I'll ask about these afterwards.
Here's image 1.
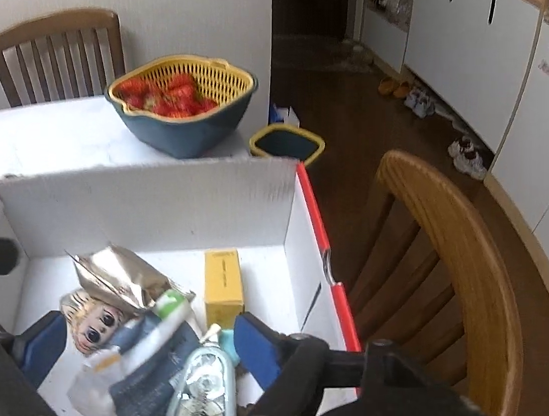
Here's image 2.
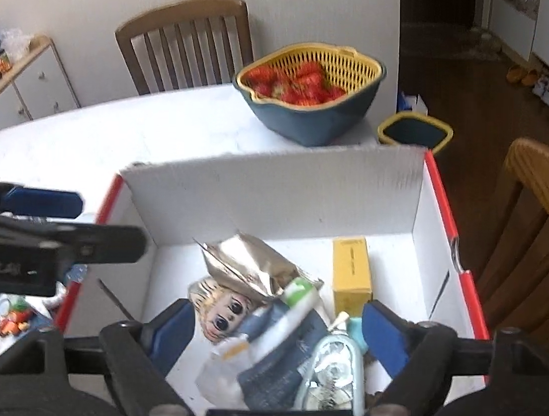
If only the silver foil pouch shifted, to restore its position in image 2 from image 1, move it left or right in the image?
right
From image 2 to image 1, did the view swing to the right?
yes
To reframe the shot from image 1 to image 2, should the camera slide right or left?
left
